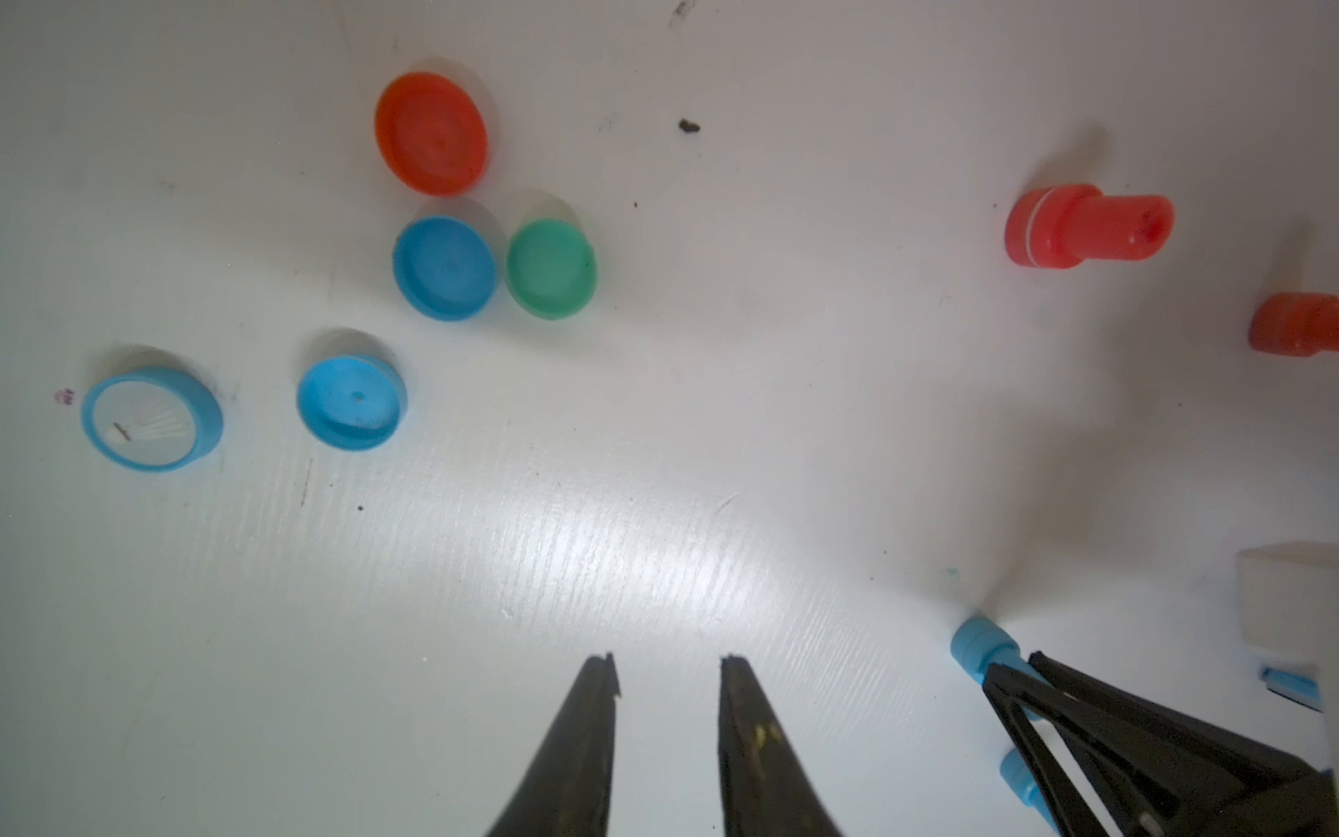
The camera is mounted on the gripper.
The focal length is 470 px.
Prompt: The orange cap located at 429,132: how wide, in millimeters?
Response: 27 millimeters

Prompt: Is the breadth of the green cap located at 550,269 smaller than 60 millimeters? Reply YES or NO.
Response: YES

Prompt: Could you check which is nearer to the camera, the upturned blue cap located at 152,420 or the red stamp?
Response: the upturned blue cap

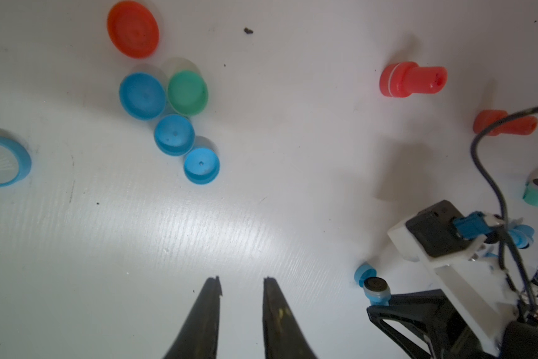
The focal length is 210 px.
Prompt: The red cap located at 132,29: how wide, in millimeters?
Response: 27 millimeters

Prompt: Could you check which is nearer to the camera, the blue stamp or the green cap located at 188,93?
Response: the green cap

